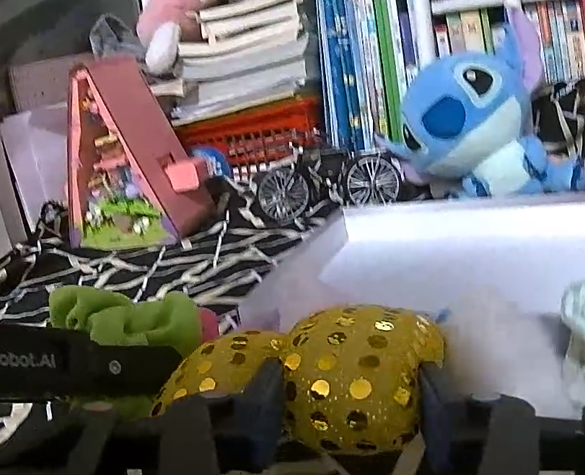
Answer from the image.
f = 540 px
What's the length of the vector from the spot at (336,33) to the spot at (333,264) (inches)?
The 3D distance between the spot at (336,33) and the spot at (333,264) comes to 12.8 inches.
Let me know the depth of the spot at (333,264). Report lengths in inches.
The photo places the spot at (333,264) at a depth of 19.1 inches.
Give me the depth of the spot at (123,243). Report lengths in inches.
Along the camera's viewing axis, the spot at (123,243) is 27.2 inches out.
